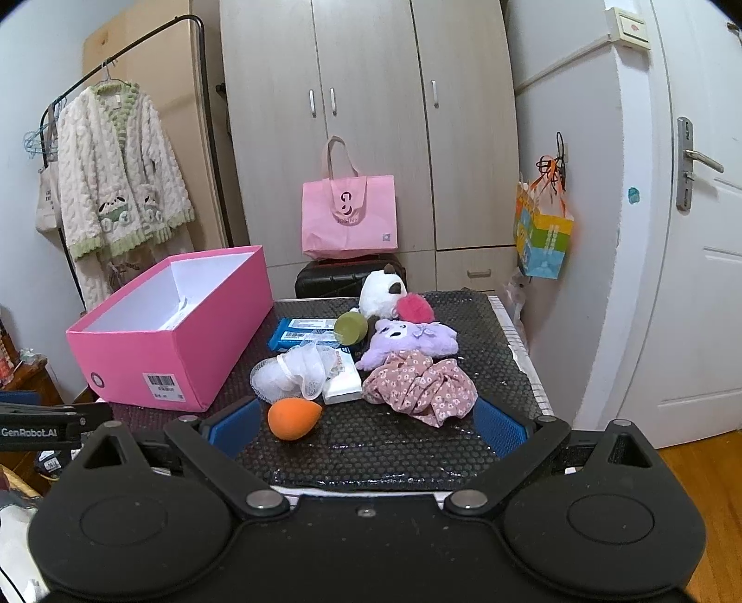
- If the pink floral scrunchie were pushed straight toward the orange sponge egg at (x=293, y=419), which way would it move from the camera's view, left or right?
a: right
b: left
- b
- Sweeping your eyes right to left across the picture, which one do you see second, the orange sponge egg at (x=293, y=419) or the pink pom?
a: the pink pom
b: the orange sponge egg
- b
